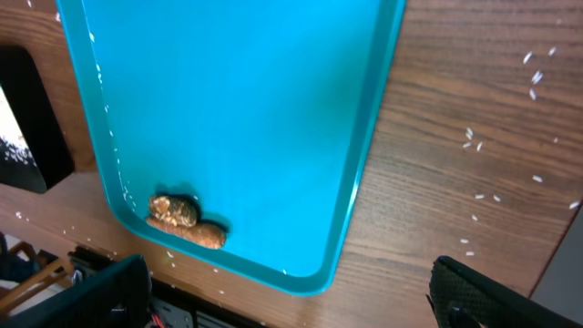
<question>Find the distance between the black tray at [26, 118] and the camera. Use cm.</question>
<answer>33.7 cm from the camera.</answer>
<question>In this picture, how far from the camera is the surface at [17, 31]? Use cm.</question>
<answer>The depth is 32.6 cm.</answer>
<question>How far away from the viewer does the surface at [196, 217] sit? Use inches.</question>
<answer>That's 13.2 in.</answer>
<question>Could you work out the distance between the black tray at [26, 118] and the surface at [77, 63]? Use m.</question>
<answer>0.110 m</answer>
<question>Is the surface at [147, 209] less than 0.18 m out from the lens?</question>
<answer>Nope</answer>
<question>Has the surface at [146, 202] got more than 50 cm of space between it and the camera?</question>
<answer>Nope</answer>
